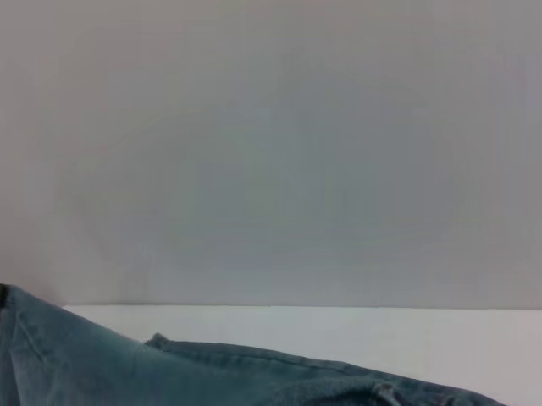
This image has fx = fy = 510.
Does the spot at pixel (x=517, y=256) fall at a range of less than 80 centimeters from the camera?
yes
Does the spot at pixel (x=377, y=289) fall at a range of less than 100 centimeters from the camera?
yes
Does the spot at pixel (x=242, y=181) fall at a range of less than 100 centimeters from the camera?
yes
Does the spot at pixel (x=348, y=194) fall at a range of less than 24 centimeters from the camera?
no
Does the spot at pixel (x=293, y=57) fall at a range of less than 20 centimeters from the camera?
no
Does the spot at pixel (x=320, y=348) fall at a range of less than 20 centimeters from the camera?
no
